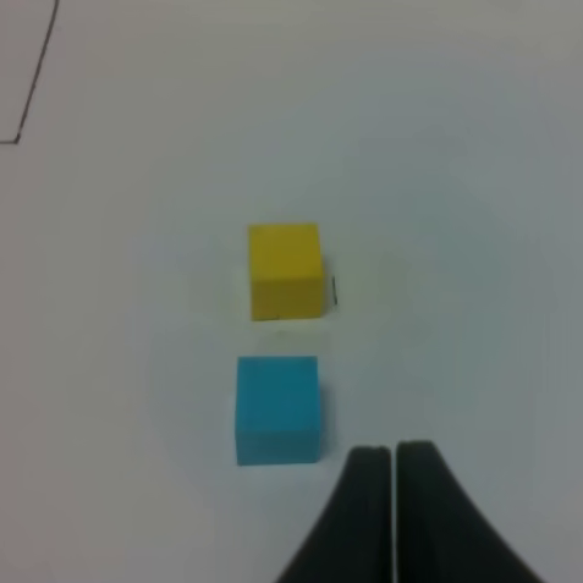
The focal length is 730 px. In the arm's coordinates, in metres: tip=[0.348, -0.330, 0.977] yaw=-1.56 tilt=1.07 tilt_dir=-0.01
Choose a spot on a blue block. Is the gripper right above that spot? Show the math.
Blue block: pixel (279, 396)
Going straight down, the gripper lands: below the image
Gap right in the image ≈ -0.034 m
Gap up in the image ≈ 0.129 m
Image right, in the arm's axes = (cos(yaw), sin(yaw)) = (cos(-1.56), sin(-1.56)) = (0.011, -1.000)
Image up, in the arm's axes = (-sin(yaw), cos(yaw)) = (1.000, 0.011)
Move = gap right * image right + gap up * image up = -0.034 * (0.011, -1.000) + 0.129 * (1.000, 0.011) = (0.129, 0.035) m
New position = tip + move = (0.348, -0.330) + (0.129, 0.035) = (0.477, -0.295) m
Distance to move = sqrt(0.129^2 + 0.035^2) = 0.134 m
Lined up (within 0.02 m)? 0.134 >= 0.02, so no
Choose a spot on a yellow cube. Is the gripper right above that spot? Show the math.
Yellow cube: pixel (287, 268)
Going straight down, the gripper lands: below the image
Gap right in the image ≈ -0.034 m
Gap up in the image ≈ 0.205 m
Image right, in the arm's axes = (cos(yaw), sin(yaw)) = (cos(-1.56), sin(-1.56)) = (0.011, -1.000)
Image up, in the arm's axes = (-sin(yaw), cos(yaw)) = (1.000, 0.011)
Move = gap right * image right + gap up * image up = -0.034 * (0.011, -1.000) + 0.205 * (1.000, 0.011) = (0.205, 0.036) m
New position = tip + move = (0.348, -0.330) + (0.205, 0.036) = (0.553, -0.294) m
Distance to move = sqrt(0.205^2 + 0.036^2) = 0.208 m
Lined up (within 0.02 m)? 0.208 >= 0.02, so no
